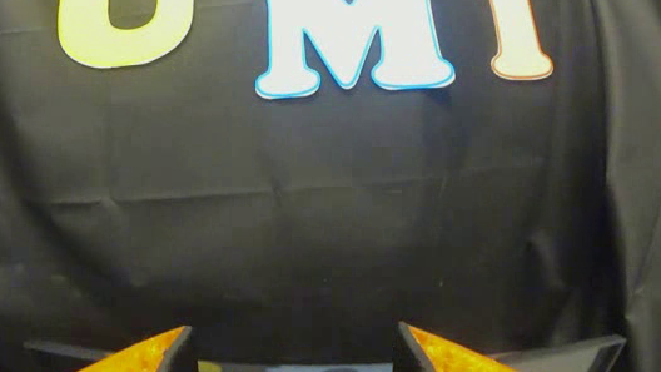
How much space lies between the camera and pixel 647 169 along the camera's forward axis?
0.592 m

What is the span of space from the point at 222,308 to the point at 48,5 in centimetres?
79.1

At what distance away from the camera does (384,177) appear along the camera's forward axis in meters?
0.721

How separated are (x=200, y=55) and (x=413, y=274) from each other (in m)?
0.616

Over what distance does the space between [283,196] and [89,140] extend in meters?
0.387

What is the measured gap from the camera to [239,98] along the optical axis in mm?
692

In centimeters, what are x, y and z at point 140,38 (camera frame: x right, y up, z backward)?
(-35.2, 31.7, -66.3)

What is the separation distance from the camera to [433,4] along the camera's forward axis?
26.80 inches

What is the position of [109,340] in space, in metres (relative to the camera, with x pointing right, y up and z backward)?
(-0.468, -0.388, -0.734)

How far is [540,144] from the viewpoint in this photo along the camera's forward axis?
29.66 inches

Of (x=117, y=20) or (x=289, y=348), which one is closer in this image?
(x=117, y=20)

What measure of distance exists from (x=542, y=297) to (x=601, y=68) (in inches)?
23.47

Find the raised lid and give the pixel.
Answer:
(555,360)

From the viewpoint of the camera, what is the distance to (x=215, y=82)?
68.7cm

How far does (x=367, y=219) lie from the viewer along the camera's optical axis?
28.70 inches

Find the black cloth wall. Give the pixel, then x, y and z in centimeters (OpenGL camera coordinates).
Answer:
(292, 207), at (-6.6, -4.3, -71.6)

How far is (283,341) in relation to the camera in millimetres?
762

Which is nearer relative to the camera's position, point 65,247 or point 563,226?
point 65,247

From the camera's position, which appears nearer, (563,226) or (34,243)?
(34,243)
